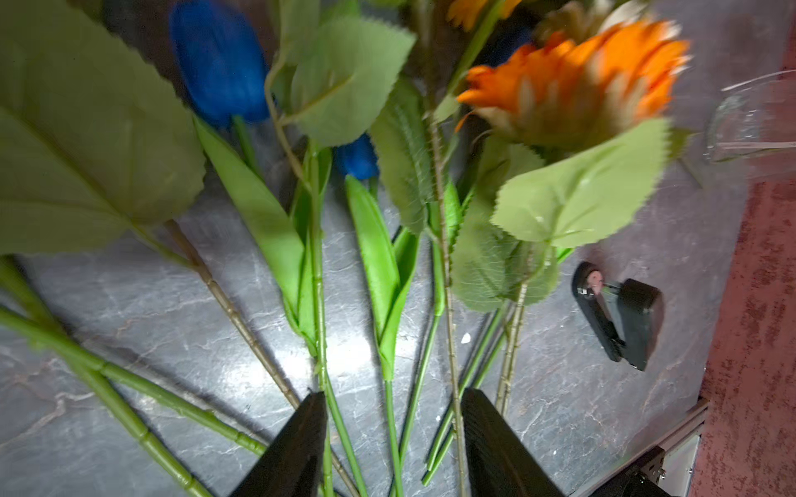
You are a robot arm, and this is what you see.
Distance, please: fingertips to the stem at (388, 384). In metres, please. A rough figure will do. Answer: 0.09 m
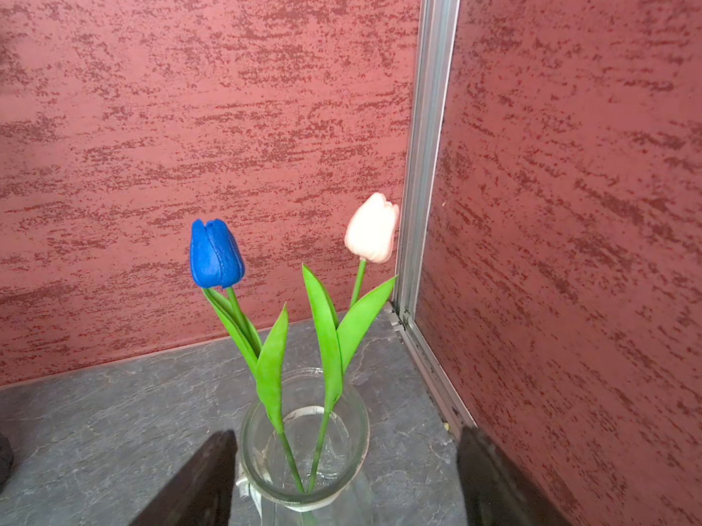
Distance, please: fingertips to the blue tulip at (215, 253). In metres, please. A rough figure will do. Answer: 0.15 m
